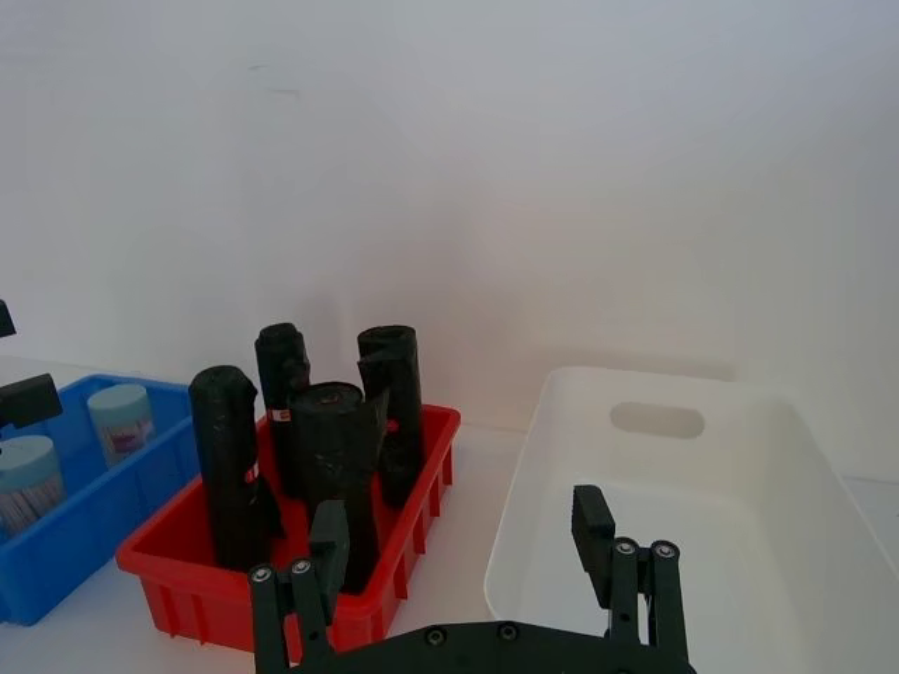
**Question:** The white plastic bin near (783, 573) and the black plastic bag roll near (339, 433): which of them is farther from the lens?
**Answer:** the white plastic bin

